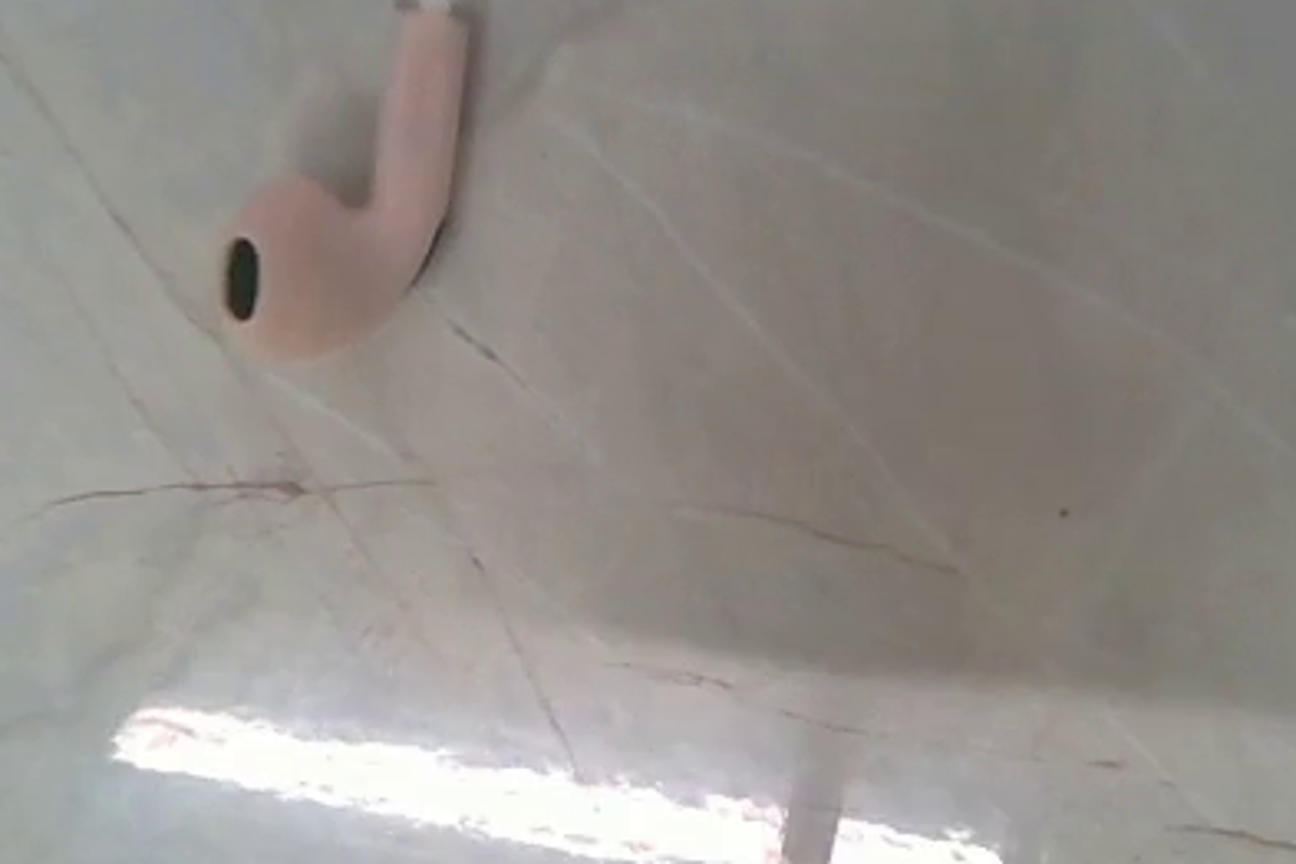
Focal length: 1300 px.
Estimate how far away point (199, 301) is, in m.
0.12
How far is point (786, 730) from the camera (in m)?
0.12
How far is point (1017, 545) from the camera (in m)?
0.11
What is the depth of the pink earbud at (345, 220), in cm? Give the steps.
Physical span ≈ 2.9 cm
Edges: (249, 348), (466, 62)
Span in pixels = √((466 - 249)² + (348 - 62)²) = 359 px
Depth = focal length · physical span / span in pixels = 1300 · 2.9 / 359 = 10.5 cm
